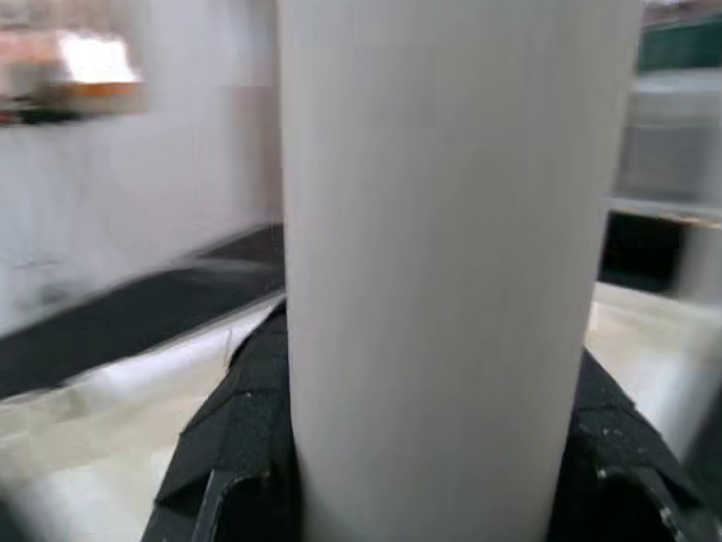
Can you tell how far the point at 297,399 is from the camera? approx. 6.1 cm
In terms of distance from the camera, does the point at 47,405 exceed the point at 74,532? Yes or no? yes
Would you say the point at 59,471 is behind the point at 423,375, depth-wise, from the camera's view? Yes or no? yes
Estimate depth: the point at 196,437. approx. 6.3 cm
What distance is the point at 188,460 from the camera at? approx. 6.0 cm
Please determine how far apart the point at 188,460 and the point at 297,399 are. approx. 1.5 cm
